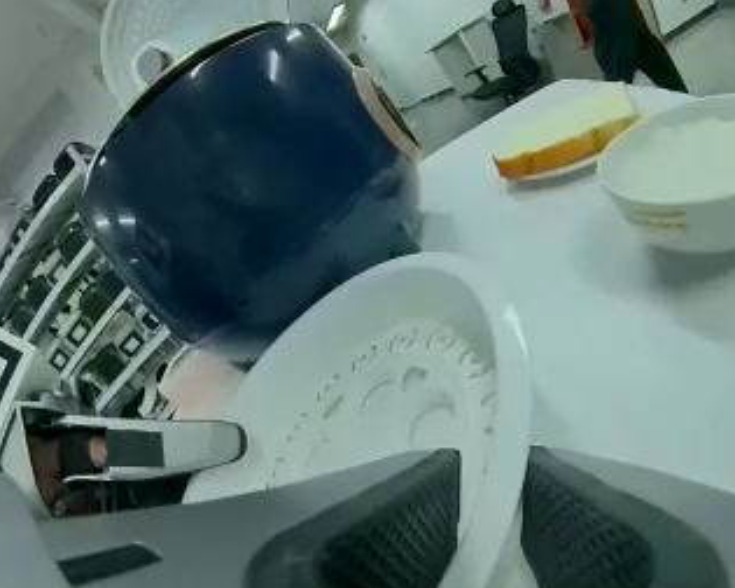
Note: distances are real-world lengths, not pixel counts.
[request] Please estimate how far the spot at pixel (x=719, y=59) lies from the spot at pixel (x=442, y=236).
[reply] Looks like 2.966 metres.
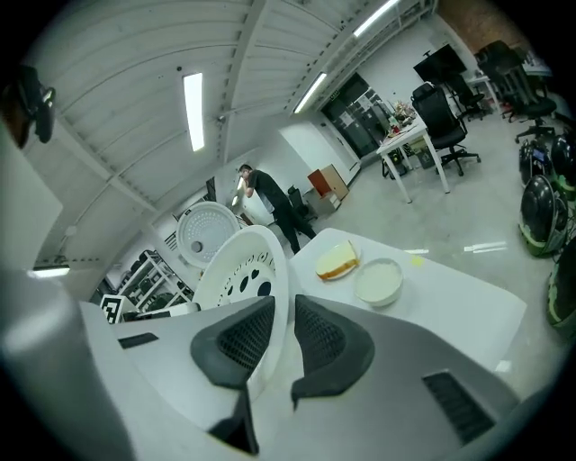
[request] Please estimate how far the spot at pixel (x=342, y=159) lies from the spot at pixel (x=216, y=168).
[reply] Looks like 3.492 metres.
